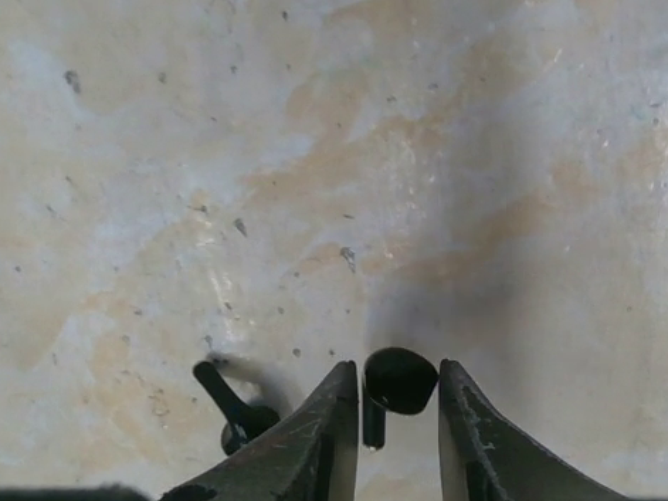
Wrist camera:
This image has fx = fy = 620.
Estimate the camera's range to the twin earbud at (230, 413).
169 mm
the depth at the point at (132, 190)?
173 mm
Ranking the point at (558, 180) and the point at (236, 311) by distance from the camera, which comes out farther?
the point at (236, 311)
Can you see whether the point at (573, 497) or the point at (214, 148) is farther from the camera?
the point at (214, 148)
How far does the point at (204, 317) lie from the point of view of this shot?
176 mm
